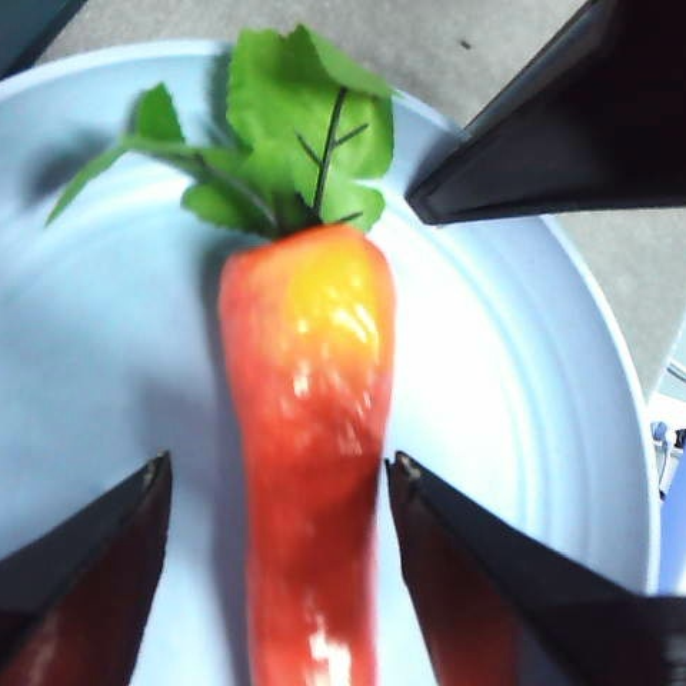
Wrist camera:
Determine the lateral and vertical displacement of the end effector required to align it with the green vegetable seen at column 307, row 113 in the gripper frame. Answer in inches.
right 0.3, then up 2.7
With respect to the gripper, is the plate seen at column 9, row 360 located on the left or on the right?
left
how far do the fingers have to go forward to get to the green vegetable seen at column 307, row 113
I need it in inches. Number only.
2.7
